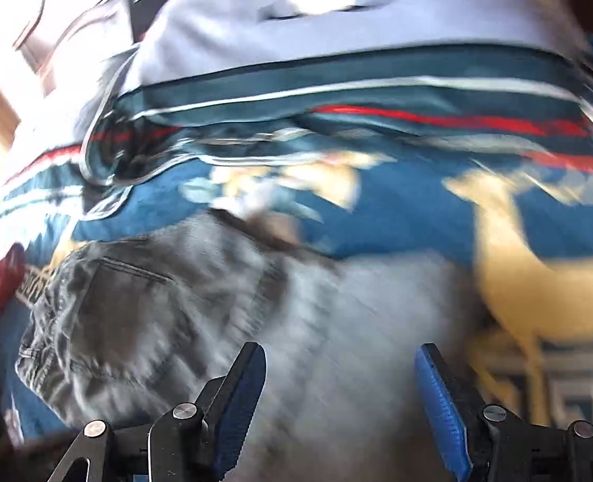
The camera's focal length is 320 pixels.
Query: What depth does the camera see the surface at x=406, y=132 at (cm)? Write numbers in words.
Result: twenty-eight centimetres
Query: Distance, the surface at x=137, y=122 to the surface at x=76, y=310 (cm)? Write numbers in words.
Result: twenty-nine centimetres
Query: Which is nearer to the camera, would you say: the surface at x=137, y=122 or the surface at x=137, y=435?
Result: the surface at x=137, y=435
